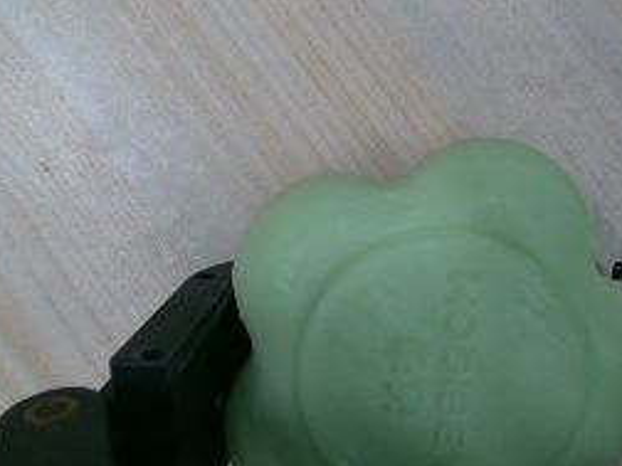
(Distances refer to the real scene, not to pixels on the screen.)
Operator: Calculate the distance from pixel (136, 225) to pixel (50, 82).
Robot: roughly 0.031 m
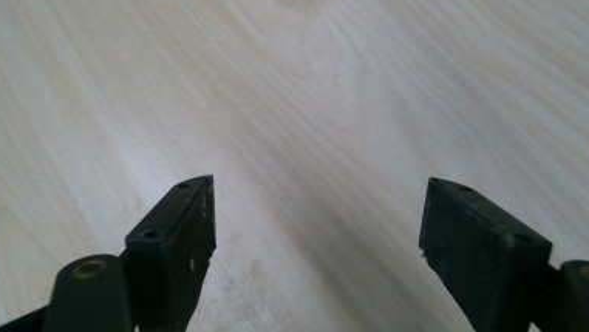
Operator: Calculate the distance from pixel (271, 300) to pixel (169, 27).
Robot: roughly 0.143 m
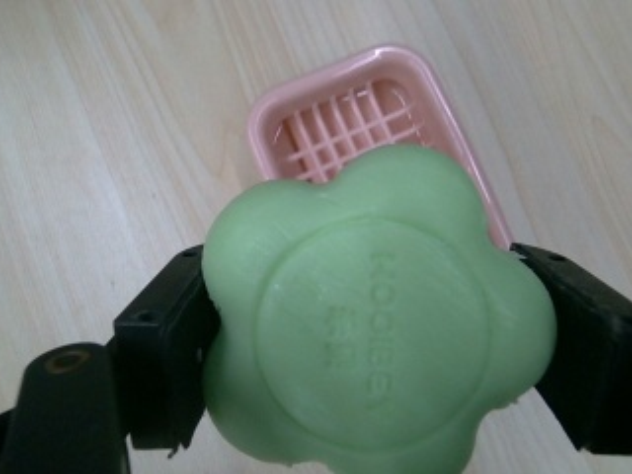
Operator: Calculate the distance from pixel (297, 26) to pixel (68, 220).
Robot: roughly 0.148 m
